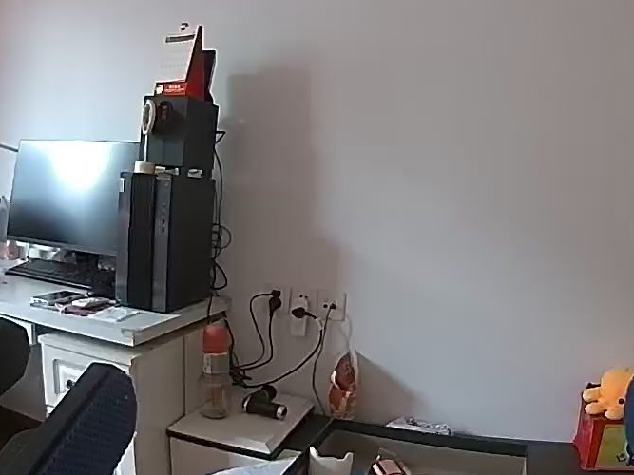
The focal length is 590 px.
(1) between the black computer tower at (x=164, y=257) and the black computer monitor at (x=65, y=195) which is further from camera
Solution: Probably the black computer monitor.
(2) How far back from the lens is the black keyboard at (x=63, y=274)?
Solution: The camera is 168.5 centimetres from the black keyboard at (x=63, y=274).
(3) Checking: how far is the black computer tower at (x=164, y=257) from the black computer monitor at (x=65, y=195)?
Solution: roughly 57.0 centimetres
